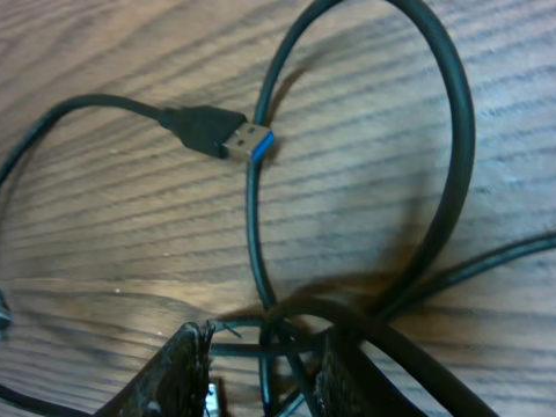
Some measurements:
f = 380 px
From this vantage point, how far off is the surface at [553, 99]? 106 millimeters
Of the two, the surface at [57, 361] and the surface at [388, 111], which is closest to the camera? the surface at [388, 111]
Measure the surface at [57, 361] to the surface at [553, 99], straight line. 210 millimeters
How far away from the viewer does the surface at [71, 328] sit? 162 millimeters
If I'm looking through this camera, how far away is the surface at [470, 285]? 111 millimeters
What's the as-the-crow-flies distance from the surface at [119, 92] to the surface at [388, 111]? 111 millimeters
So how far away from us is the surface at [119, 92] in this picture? 159 millimeters
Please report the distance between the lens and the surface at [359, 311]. 121 millimeters
